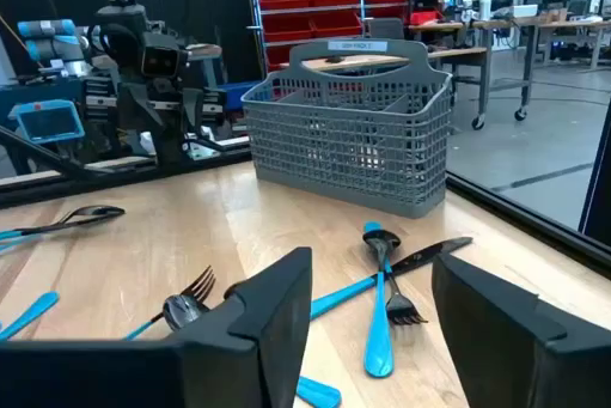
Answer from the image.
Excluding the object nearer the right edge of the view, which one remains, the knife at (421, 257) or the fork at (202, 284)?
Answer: the fork
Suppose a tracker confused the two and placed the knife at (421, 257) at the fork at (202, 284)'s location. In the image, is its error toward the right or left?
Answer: left
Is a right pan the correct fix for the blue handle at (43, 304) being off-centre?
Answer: no
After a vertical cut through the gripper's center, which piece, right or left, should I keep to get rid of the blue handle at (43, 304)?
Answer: right
